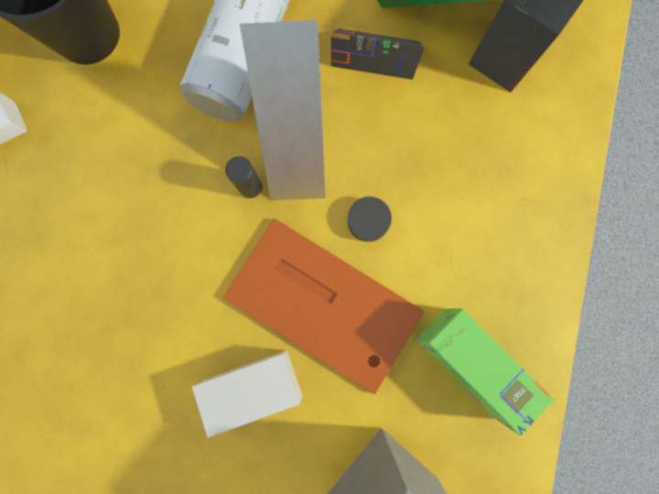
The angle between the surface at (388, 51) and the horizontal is 90 degrees.
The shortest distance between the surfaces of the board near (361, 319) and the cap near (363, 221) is 0.02 metres.
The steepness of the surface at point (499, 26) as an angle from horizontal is 90 degrees.
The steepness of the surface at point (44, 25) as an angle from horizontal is 82 degrees.
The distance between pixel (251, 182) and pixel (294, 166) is 0.04 metres.
